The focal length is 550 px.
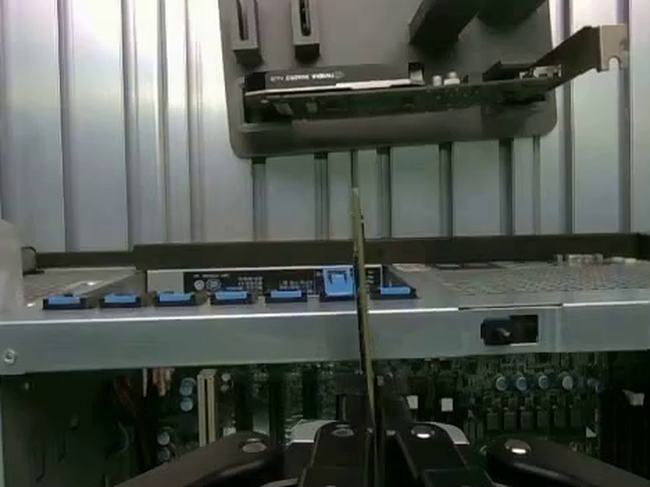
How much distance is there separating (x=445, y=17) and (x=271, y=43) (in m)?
0.107

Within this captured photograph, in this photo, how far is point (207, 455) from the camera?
100 mm

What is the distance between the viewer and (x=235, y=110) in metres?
0.340

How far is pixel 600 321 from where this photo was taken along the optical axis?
7.25 inches

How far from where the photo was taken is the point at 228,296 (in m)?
0.204

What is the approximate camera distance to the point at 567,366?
1.111ft

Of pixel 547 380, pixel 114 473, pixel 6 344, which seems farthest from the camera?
pixel 547 380

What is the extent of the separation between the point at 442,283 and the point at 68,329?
0.153 m

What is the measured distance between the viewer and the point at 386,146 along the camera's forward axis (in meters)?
0.346

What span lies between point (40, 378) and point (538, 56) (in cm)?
32.5

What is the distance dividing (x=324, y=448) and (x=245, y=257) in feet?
0.777

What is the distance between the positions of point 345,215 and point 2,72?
0.761ft

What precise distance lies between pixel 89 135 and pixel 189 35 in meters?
0.089

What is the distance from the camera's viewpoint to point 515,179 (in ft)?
1.149

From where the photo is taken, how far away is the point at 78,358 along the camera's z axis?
18.2 cm

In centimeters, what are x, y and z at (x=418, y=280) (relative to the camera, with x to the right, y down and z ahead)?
(4.4, 1.7, 25.5)

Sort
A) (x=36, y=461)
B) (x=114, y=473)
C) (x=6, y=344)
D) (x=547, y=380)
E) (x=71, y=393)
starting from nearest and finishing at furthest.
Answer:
(x=6, y=344) < (x=36, y=461) < (x=71, y=393) < (x=114, y=473) < (x=547, y=380)

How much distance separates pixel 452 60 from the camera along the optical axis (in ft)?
1.111

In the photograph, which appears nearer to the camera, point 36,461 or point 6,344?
point 6,344

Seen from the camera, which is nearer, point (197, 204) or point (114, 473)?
point (114, 473)

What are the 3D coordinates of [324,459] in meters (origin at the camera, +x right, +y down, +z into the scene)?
(0.000, 0.038, 0.098)

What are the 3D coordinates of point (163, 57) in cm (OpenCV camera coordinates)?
(-10.1, -11.7, 34.0)

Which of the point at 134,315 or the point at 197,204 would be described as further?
the point at 197,204
